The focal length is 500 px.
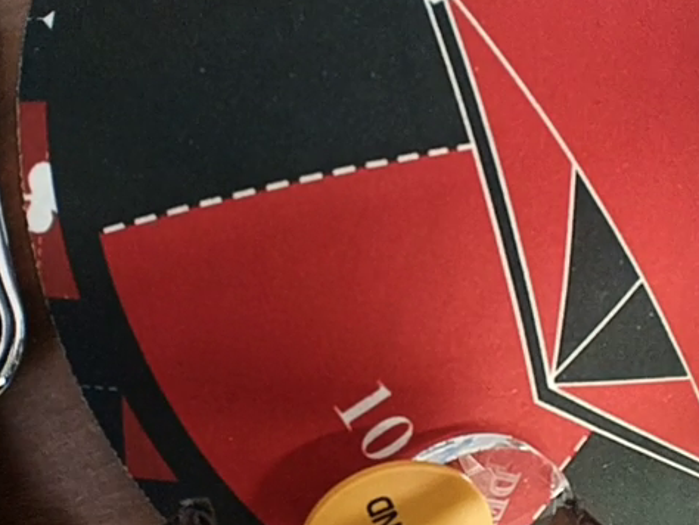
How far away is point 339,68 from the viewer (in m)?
0.109

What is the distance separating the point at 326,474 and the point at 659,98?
0.473ft

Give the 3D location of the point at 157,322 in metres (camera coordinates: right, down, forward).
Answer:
(-0.043, 0.013, 0.105)

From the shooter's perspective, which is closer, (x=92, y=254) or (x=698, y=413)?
(x=92, y=254)

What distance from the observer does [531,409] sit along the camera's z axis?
123 millimetres

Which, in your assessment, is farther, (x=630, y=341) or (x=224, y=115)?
(x=630, y=341)

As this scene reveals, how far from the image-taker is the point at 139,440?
0.105m

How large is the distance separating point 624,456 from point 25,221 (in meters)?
0.179

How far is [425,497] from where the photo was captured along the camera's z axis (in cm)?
10.4

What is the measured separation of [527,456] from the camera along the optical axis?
120 mm

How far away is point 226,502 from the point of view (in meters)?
0.109

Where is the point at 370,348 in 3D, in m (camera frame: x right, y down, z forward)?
(0.005, 0.020, 0.114)

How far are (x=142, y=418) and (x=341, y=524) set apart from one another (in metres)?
0.052

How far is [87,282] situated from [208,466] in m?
0.051

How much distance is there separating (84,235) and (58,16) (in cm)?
5.4

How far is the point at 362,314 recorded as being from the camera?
113 millimetres

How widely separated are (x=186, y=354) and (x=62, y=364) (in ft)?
0.105

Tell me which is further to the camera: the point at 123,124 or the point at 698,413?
the point at 698,413

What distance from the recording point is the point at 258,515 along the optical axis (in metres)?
0.111

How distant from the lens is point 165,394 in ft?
0.347

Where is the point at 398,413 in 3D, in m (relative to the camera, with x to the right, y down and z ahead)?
(0.012, 0.037, 0.116)
